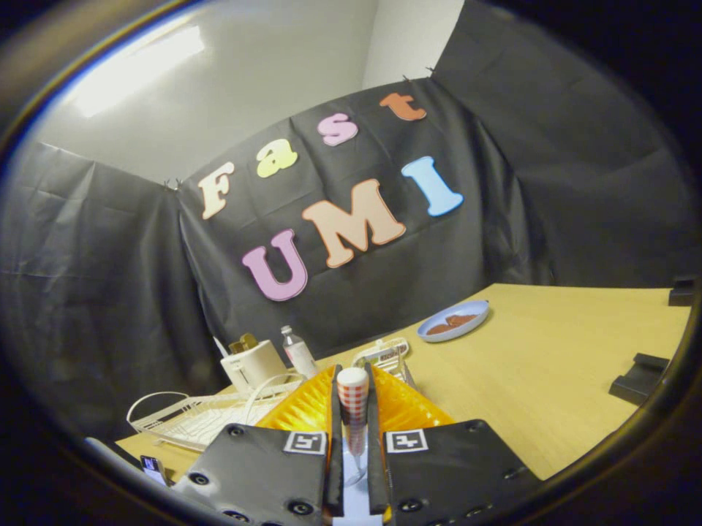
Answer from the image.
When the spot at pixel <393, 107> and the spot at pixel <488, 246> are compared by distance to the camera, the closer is the spot at pixel <488, 246>.
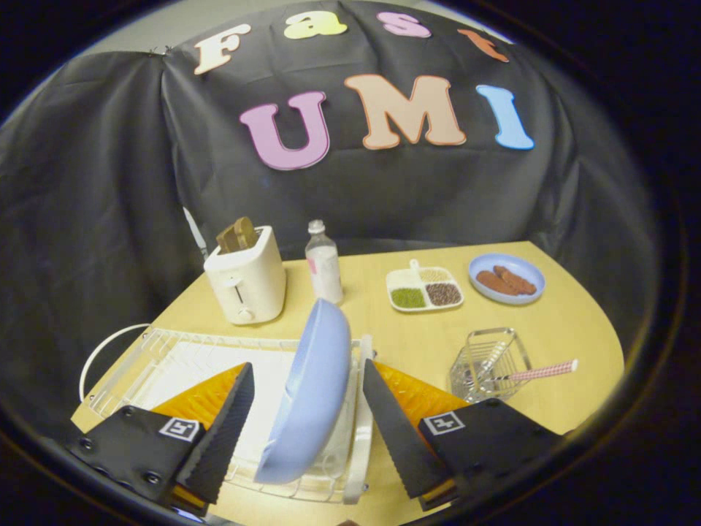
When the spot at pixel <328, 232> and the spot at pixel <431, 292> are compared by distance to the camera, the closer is the spot at pixel <431, 292>.
